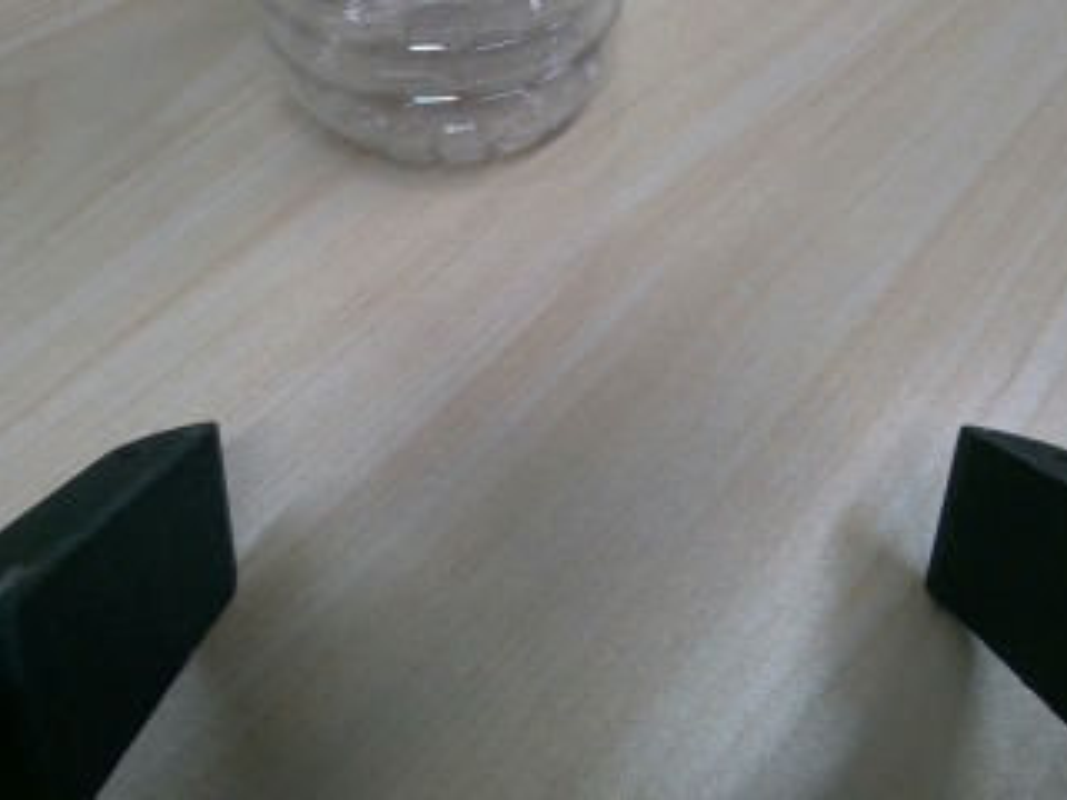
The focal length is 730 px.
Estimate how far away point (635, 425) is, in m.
0.109
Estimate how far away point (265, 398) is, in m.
0.111
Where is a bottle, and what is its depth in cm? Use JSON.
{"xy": [445, 78], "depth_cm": 12.0}
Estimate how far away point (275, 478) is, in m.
0.105
